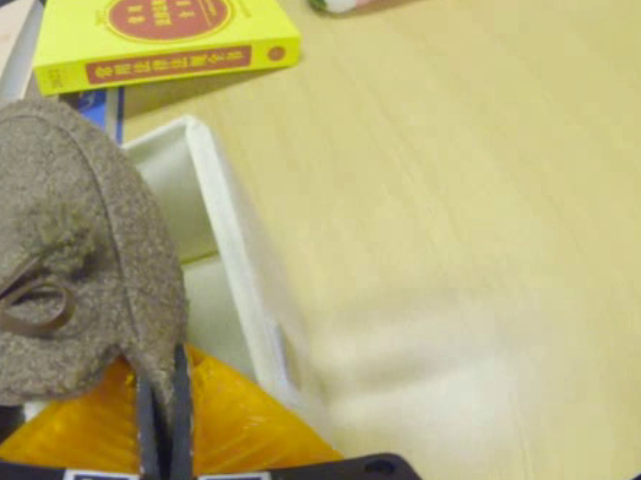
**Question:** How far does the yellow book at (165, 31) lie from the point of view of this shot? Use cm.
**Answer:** 39 centimetres.

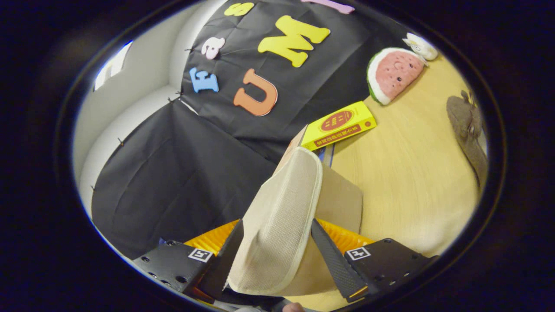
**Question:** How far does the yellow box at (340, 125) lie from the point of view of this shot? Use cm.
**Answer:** 42 centimetres.

